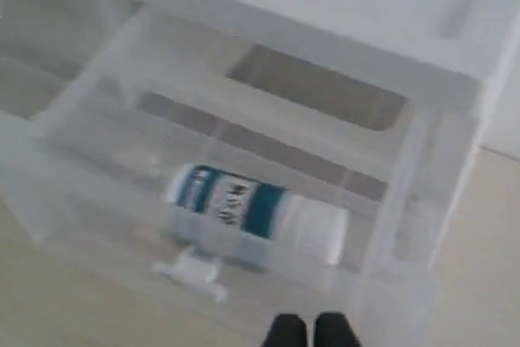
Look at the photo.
> Need to know how long the bottle is before moving on. In cm, please.
7.5
